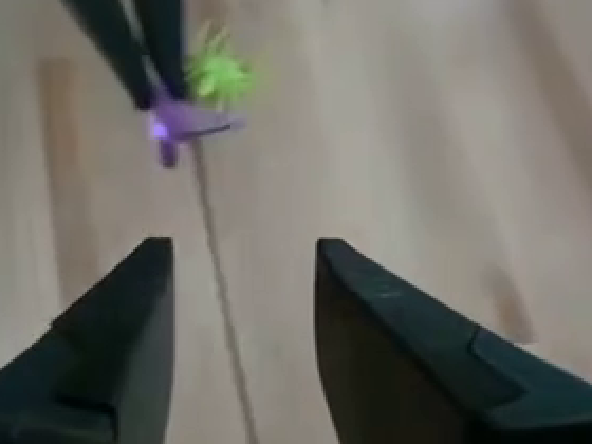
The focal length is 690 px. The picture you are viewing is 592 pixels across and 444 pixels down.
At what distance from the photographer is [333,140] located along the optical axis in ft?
0.709

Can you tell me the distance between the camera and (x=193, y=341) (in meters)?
0.189

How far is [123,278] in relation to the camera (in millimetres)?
87

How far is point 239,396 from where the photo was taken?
188 millimetres

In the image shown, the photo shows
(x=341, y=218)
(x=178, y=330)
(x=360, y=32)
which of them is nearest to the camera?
(x=178, y=330)

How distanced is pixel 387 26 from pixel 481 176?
0.192ft

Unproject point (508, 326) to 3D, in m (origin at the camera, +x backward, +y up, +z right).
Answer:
(-0.210, -0.029, 0.060)

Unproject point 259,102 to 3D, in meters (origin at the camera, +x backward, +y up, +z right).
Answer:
(-0.214, 0.038, -0.012)

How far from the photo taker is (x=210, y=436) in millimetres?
183

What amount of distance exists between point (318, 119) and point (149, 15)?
2.98 inches

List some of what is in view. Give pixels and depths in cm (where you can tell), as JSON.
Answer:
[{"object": "purple trinket", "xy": [178, 121]}, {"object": "yellow-green trinket", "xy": [218, 70], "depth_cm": 21.3}]

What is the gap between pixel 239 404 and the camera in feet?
0.613

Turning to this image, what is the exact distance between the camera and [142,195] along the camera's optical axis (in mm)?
197

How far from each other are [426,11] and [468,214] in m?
0.073

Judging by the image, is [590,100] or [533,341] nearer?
[533,341]

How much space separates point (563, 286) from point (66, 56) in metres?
0.166

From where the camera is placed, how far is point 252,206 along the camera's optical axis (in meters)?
0.204
